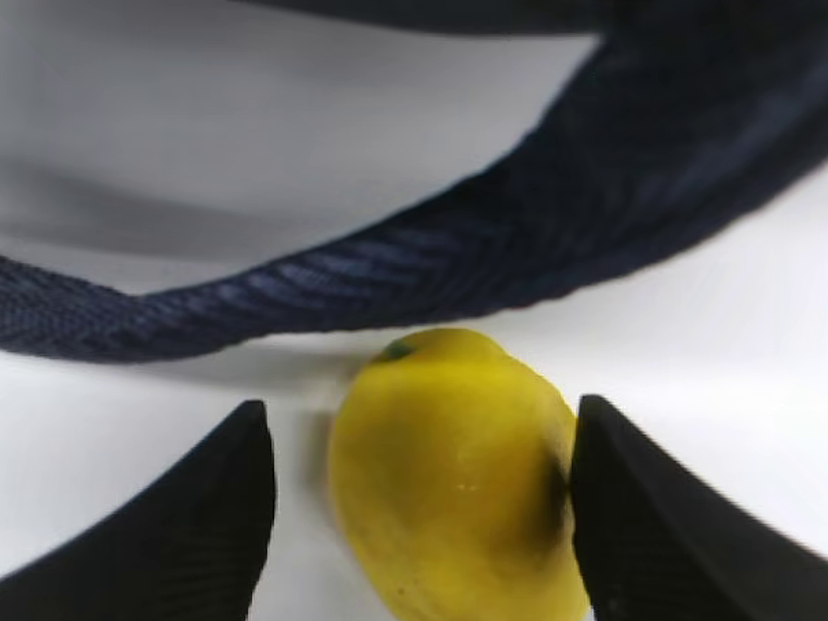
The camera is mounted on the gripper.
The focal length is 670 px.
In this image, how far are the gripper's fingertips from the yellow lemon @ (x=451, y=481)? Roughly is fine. 1 centimeter.
